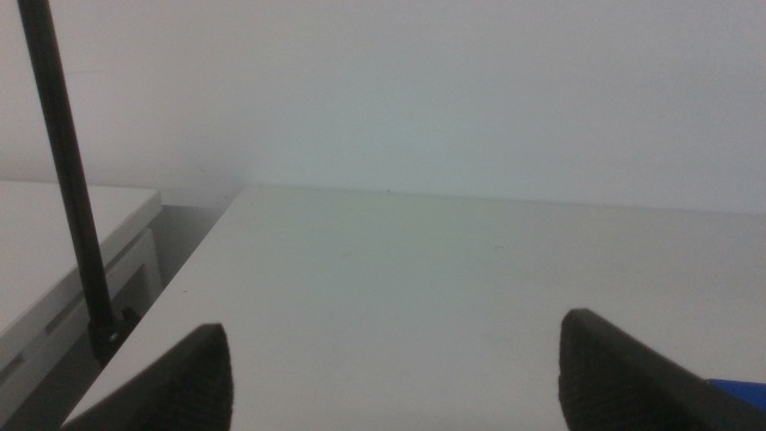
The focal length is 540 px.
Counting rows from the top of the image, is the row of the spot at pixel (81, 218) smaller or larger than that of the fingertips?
smaller
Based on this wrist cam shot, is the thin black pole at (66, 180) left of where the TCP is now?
yes
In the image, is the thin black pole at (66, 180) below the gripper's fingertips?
no
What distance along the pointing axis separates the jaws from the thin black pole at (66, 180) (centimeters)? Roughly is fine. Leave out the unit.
31
